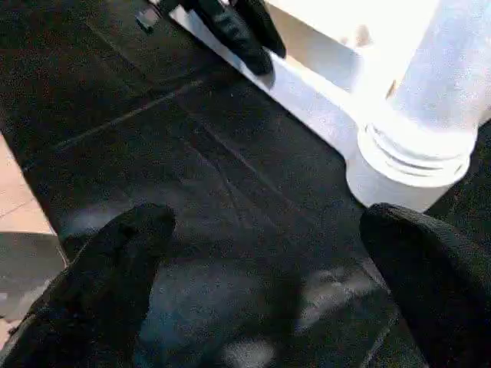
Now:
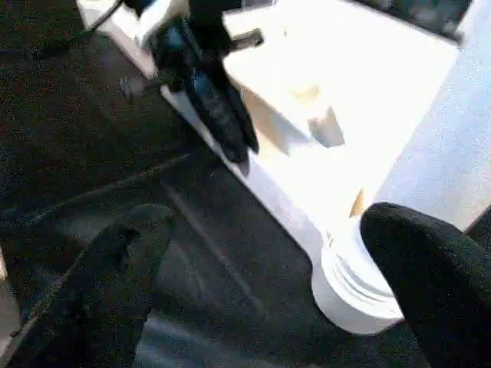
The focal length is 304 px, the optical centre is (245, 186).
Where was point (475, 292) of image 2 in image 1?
on the gripper
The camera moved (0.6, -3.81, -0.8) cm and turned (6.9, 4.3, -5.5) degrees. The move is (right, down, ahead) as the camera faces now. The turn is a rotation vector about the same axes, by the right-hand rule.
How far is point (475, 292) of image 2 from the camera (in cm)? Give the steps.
Match in image 1: it moves with the camera, so can't triangulate
Depth by eye ≈ 5.7 cm
